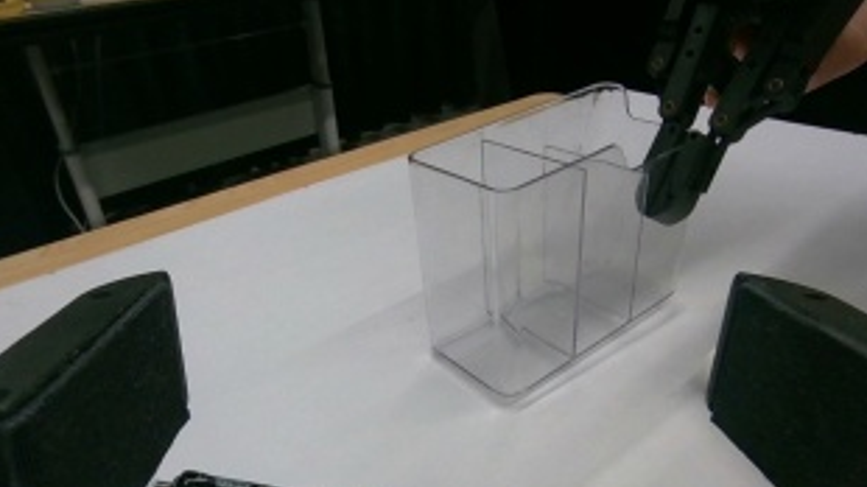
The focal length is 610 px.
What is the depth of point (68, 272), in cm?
41.9
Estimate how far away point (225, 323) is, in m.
0.352
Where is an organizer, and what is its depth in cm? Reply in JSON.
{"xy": [546, 258], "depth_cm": 24.1}
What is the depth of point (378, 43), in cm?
250.2
